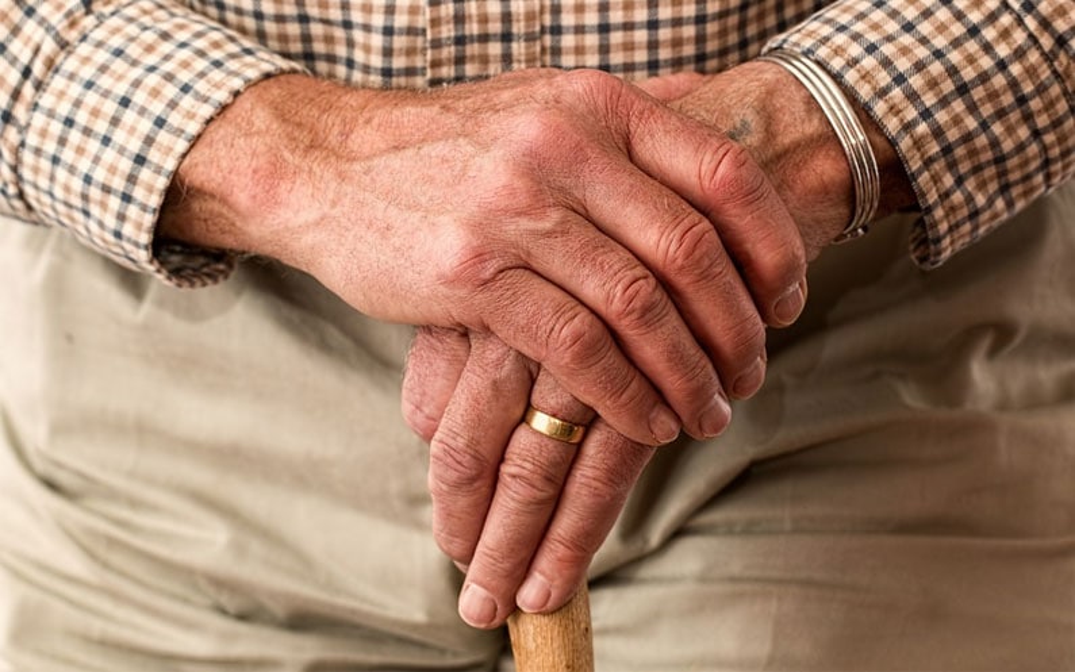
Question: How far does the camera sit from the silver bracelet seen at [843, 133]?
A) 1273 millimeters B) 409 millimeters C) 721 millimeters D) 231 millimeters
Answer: C)

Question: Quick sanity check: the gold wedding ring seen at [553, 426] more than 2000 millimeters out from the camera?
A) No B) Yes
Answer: A)

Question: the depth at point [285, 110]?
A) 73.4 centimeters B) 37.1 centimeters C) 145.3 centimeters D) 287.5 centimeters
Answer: A)

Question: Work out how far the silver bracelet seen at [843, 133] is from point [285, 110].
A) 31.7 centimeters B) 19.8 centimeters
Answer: B)

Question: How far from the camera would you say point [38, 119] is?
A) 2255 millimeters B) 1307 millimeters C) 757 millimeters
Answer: C)

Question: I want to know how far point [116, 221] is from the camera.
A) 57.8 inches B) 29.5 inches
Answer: B)

